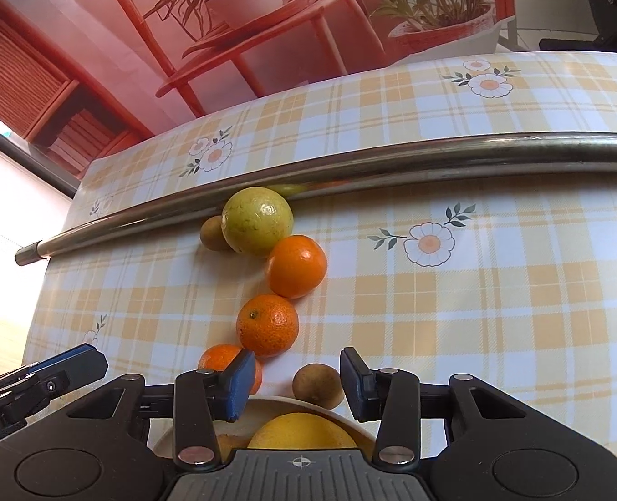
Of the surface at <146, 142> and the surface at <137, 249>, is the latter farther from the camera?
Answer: no
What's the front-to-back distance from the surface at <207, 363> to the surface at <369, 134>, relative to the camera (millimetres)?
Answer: 78 millimeters
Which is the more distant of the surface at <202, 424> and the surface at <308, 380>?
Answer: the surface at <308, 380>
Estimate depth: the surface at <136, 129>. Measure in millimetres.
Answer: 605 millimeters
